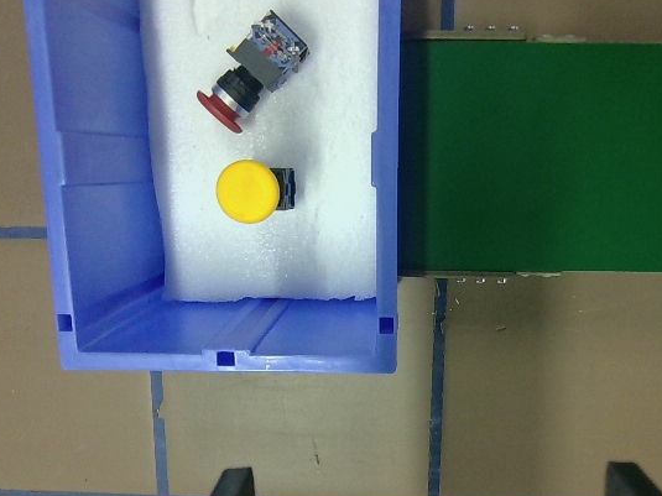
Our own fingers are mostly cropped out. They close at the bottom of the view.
How far laterally do the gripper fingers have to travel to be aligned with the white foam liner near (340, 241) in cm? Tell me briefly. -> Something like 4.4 cm left.
Along the approach vector, what's the offset from the TCP to the white foam liner near (340, 241) in cm? Tell me briefly. -> Still 27.6 cm.
by how far is the white foam liner near (340, 241) above or below the gripper axis in the wrist cam image
Give it in cm. Tell me briefly. -> About 5.0 cm up.
